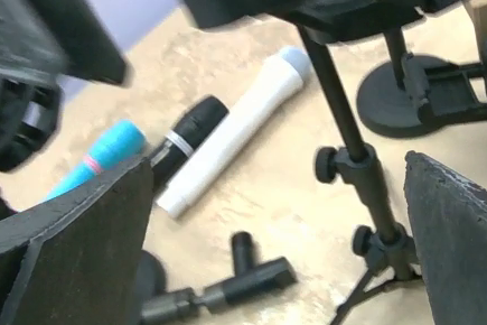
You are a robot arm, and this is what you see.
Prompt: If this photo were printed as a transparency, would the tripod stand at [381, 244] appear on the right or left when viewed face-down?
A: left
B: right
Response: A

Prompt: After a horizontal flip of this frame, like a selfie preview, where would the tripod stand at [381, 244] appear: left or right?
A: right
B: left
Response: B

